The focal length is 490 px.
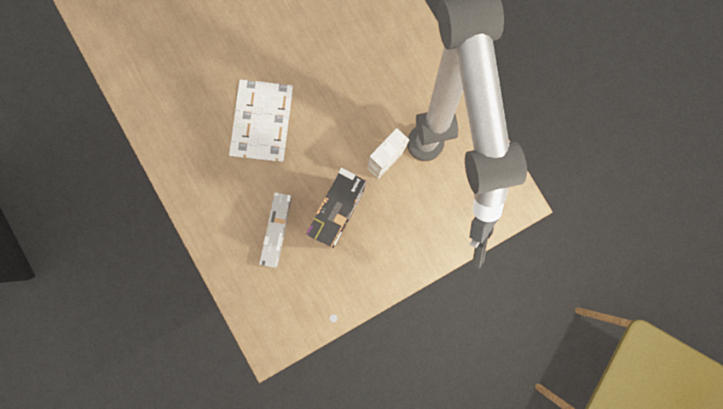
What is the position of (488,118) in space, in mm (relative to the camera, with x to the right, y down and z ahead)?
(201, -138, 784)

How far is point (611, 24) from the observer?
2330mm

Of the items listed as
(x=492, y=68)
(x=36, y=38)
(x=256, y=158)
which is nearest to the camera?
(x=492, y=68)

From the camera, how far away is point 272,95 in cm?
133.8

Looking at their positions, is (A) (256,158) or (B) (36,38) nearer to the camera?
(A) (256,158)

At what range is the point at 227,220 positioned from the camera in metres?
1.313

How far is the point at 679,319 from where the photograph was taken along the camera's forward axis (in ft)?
7.234

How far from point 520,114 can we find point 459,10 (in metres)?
1.660

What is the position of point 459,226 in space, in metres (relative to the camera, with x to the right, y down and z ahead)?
(0.262, 0.058, 1.324)

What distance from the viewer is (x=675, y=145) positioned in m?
2.280

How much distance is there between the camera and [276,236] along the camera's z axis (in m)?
1.271

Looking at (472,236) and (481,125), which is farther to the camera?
(472,236)

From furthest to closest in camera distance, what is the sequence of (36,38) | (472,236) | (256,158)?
(36,38)
(256,158)
(472,236)

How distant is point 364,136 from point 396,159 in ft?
0.354

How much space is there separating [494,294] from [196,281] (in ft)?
4.346

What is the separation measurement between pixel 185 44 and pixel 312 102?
0.385m

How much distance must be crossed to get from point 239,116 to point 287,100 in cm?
13.7

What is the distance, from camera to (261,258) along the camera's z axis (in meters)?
1.265

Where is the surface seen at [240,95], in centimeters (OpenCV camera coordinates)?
(-32.9, -29.4, 133.6)

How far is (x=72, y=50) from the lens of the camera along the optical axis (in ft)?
7.431

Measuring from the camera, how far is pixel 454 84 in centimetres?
90.9

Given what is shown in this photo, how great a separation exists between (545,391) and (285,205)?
146.8 centimetres

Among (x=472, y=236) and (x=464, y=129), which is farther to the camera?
(x=464, y=129)
